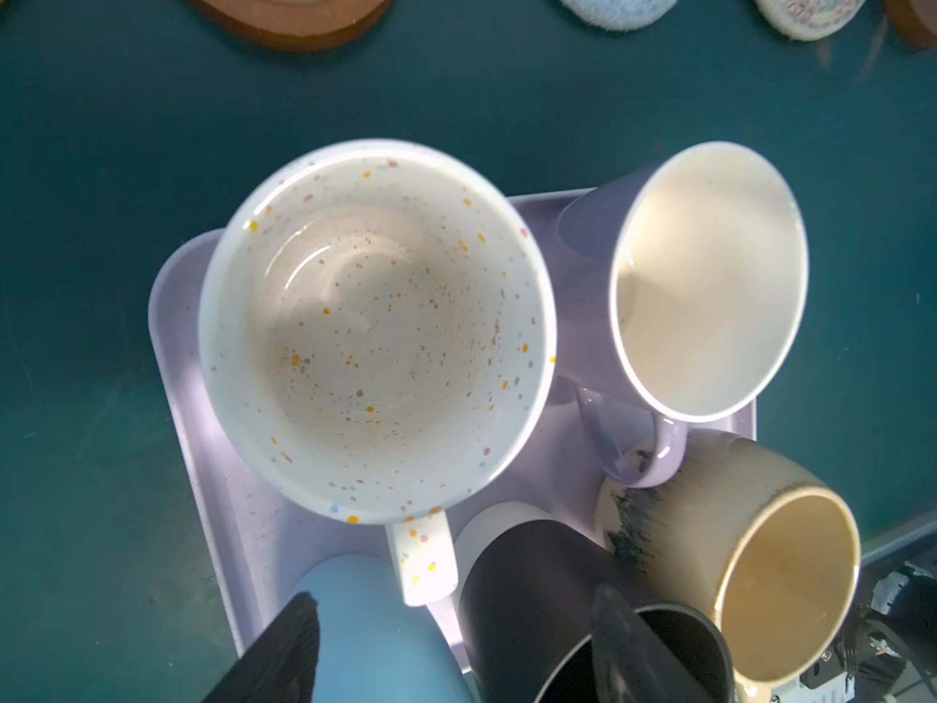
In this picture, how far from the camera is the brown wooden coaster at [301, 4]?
Approx. 16.5 centimeters.

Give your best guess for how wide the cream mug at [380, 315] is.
Approx. 8.9 centimeters.

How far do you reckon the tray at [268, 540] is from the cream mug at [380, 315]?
Approx. 11.0 centimeters.

